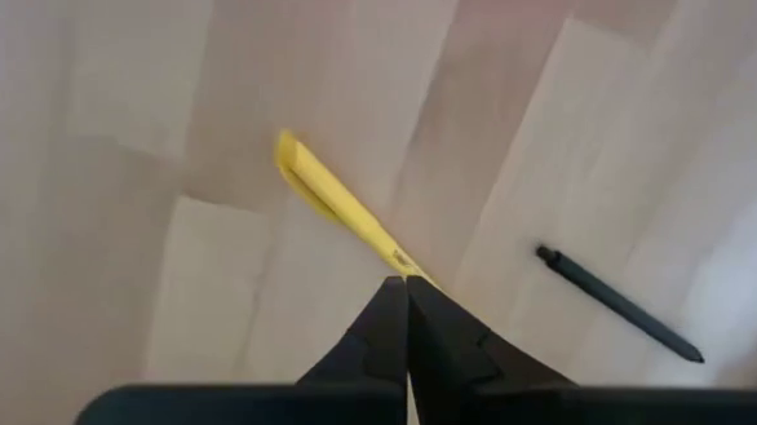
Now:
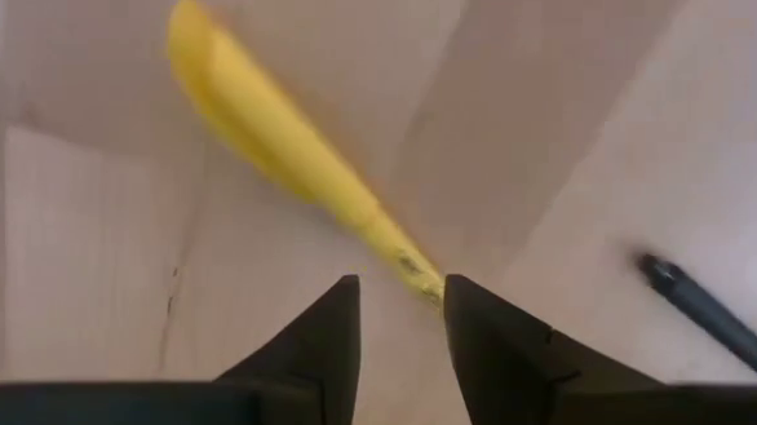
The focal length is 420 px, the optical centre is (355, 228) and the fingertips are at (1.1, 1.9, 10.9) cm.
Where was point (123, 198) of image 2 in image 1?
[237, 231]
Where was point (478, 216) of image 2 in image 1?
[438, 228]
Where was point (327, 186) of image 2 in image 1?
[353, 215]
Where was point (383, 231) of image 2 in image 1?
[385, 241]
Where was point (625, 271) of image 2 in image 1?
[530, 257]
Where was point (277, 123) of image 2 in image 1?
[327, 186]
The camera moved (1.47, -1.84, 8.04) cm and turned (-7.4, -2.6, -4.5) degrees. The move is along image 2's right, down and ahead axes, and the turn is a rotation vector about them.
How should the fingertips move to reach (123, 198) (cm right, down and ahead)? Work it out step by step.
Same point in image 1: (237, 231)
Lens distortion: small
With the camera's turn undone = (237, 231) rotated by (7.4, 2.6, 4.5) degrees = (259, 168)
Parallax in x = 259 − 123 = 136 px
Pixels from centre = 259 − 355 = -96 px
Depth = (focal length × move right − pixels from centre × move ahead) ÷ parallax = (420 × 1.47 − (-96) × 8.04) ÷ 136 = (617.4 − (-771.84)) ÷ 136 = 1389.24 ÷ 136 = 10.2 cm
Right of the camera = (x − centre x) × depth ÷ focal length = (123 − 355) × 10.2 ÷ 420 = -5.6 cm
Down from the camera = (y − centre y) × depth ÷ focal length = (198 − 228) × 10.2 ÷ 420 = -0.7 cm
Offset = (right, down, depth) − fingertips = (-5.6, -0.7, 10.2) − (1.1, 1.9, 10.9) = (-6.7, -2.6, -0.7) cm
Between the fingers? no
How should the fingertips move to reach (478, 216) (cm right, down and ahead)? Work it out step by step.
Same point in image 1: (438, 228)
Lens distortion: small
With the camera's turn undone = (438, 228) rotated by (7.4, 2.6, 4.5) degrees = (461, 181)
Parallax in y = 181 − 216 = -35 px
Pixels from centre = 181 − 228 = -47 px
Depth = (focal length × move down − pixels from centre × move ahead) ÷ parallax = (420 × (-1.84) − (-47) × 8.04) ÷ (-35) = (-772.8 − (-377.88)) ÷ (-35) = -394.92 ÷ (-35) = 11.3 cm
Right of the camera = (x − centre x) × depth ÷ focal length = (478 − 355) × 11.3 ÷ 420 = 3.3 cm
Down from the camera = (y − centre y) × depth ÷ focal length = (216 − 228) × 11.3 ÷ 420 = -0.3 cm
Offset = (right, down, depth) − fingertips = (3.3, -0.3, 11.3) − (1.1, 1.9, 10.9) = (2.2, -2.2, 0.4) cm
Between the fingers? no
